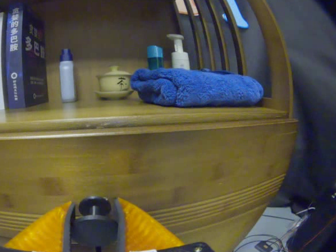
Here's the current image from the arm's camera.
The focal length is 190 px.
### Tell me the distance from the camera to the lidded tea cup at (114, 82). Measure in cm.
About 38.8 centimeters.

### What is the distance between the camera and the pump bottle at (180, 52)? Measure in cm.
About 47.0 centimeters.

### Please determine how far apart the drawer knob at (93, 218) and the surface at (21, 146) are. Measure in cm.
About 8.6 centimeters.

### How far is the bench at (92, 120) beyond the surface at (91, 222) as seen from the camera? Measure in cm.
About 4.0 centimeters.

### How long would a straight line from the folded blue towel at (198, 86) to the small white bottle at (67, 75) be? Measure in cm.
About 29.6 centimeters.

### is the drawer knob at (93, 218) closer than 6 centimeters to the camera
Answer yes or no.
No.

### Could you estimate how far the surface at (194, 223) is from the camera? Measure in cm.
About 18.8 centimeters.

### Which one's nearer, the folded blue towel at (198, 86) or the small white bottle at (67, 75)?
The folded blue towel.

